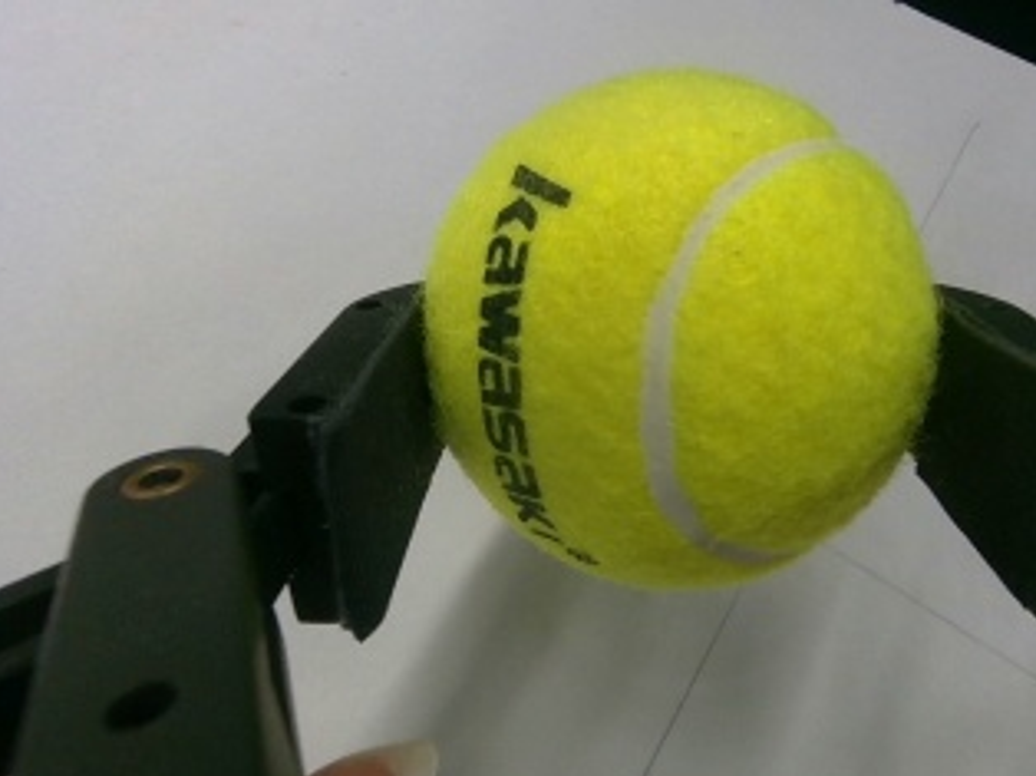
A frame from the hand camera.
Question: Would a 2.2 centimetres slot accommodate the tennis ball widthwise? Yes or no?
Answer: no

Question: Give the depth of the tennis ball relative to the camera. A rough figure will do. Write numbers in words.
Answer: six centimetres

